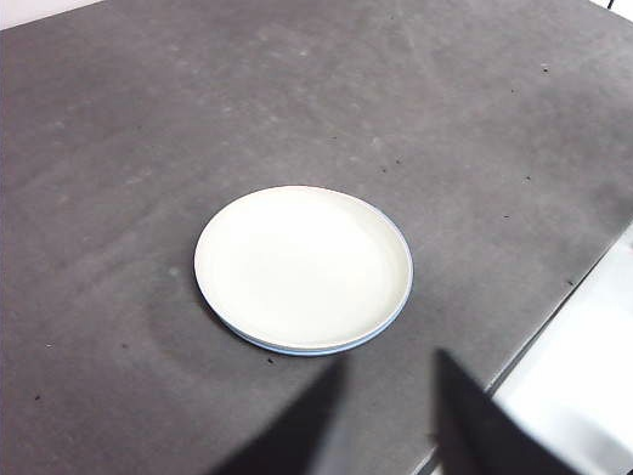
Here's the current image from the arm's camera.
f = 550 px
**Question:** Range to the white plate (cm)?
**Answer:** ~54.7 centimetres

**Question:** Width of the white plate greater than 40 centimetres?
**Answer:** No

